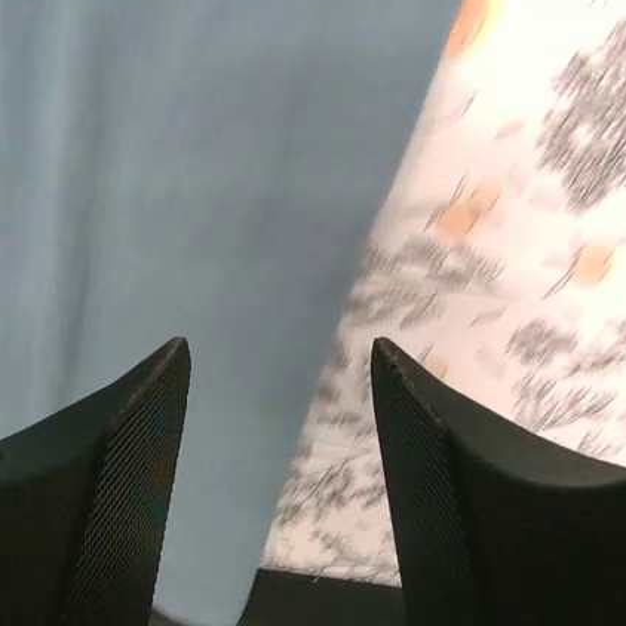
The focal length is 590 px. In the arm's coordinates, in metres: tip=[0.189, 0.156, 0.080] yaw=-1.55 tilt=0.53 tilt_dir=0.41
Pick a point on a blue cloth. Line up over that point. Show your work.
Blue cloth: at (103, 135)
Where the gripper would land: (322, 258)
Gap right in the image ≈ -0.081 m
Gap up in the image ≈ 0.043 m
Image right, in the arm's axes = (cos(yaw), sin(yaw)) = (cos(-1.55), sin(-1.55)) = (0.021, -1.000)
Image up, in the arm's axes = (-sin(yaw), cos(yaw)) = (1.000, 0.021)
Move = gap right × image right + gap up × image up = -0.081 × (0.021, -1.000) + 0.043 × (1.000, 0.021) = (0.041, 0.082) m
Target = tip + move = (0.189, 0.156) + (0.041, 0.082) = (0.230, 0.238) m
Distance to move = √(0.041² + 0.082²) = 0.092 m
Lined up before the move (within 0.02 m)? 0.092 ≥ 0.02, so no
